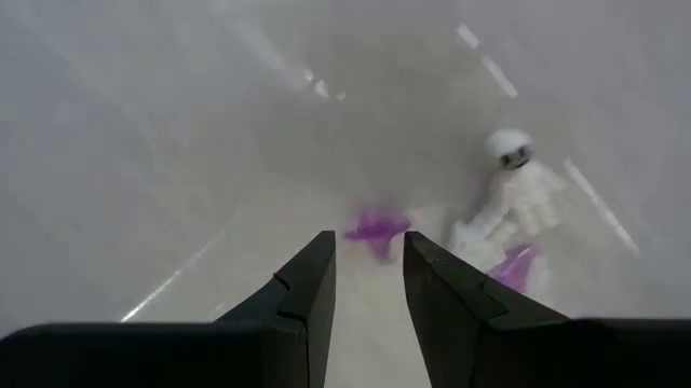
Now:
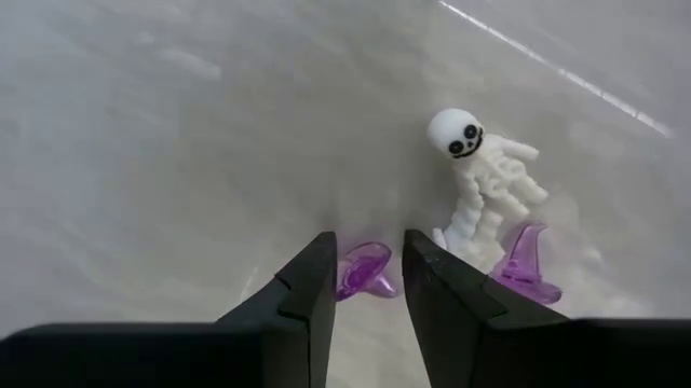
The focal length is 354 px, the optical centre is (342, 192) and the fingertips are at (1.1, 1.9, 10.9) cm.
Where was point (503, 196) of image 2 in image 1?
[524, 213]
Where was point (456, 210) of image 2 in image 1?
[480, 212]
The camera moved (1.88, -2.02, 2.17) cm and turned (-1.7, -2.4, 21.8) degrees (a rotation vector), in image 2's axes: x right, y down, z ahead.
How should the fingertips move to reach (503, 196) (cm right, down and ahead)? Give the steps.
Match in image 1: (524, 213)
Lens distortion: small
Without the rotation = (524, 213) rotated by (1.7, 2.4, -21.8) degrees = (536, 130)
Parallax in y = 130 - 196 = -66 px
Pixels from centre = 130 - 192 = -62 px
Depth = (focal length * move down - pixels from centre * move ahead) / parallax = (354 * (-2.02) - (-62) * 2.17) / (-66) = (-715.08 - (-134.54)) / (-66) = -580.54 / (-66) = 8.8 cm
Right of the camera = (x - centre x) * depth / focal length = (503 - 342) * 8.8 / 354 = 4.0 cm
Down from the camera = (y - centre y) * depth / focal length = (196 - 192) * 8.8 / 354 = 0.1 cm
Offset = (right, down, depth) - fingertips = (4.0, 0.1, 8.8) - (1.1, 1.9, 10.9) = (2.9, -1.8, -2.1) cm
Would closing now pinch that exact spot? no
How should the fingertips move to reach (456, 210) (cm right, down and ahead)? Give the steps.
Match in image 1: (480, 212)
Lens distortion: small
Without the rotation = (480, 212) rotated by (1.7, 2.4, -21.8) degrees = (493, 146)
Parallax in y = 146 - 210 = -64 px
Pixels from centre = 146 - 192 = -46 px
Depth = (focal length * move down - pixels from centre * move ahead) / parallax = (354 * (-2.02) - (-46) * 2.17) / (-64) = (-715.08 - (-99.82)) / (-64) = -615.26 / (-64) = 9.6 cm
Right of the camera = (x - centre x) * depth / focal length = (456 - 342) * 9.6 / 354 = 3.1 cm
Down from the camera = (y - centre y) * depth / focal length = (210 - 192) * 9.6 / 354 = 0.5 cm
Offset = (right, down, depth) - fingertips = (3.1, 0.5, 9.6) - (1.1, 1.9, 10.9) = (2.0, -1.4, -1.3) cm
Would closing now pinch that exact spot? maybe
